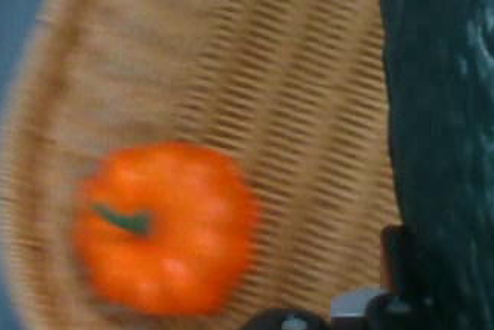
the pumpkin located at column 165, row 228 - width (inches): 3
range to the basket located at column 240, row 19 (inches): 19
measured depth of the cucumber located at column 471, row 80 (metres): 0.15
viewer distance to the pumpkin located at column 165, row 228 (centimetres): 42
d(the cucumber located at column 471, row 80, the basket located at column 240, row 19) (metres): 0.33
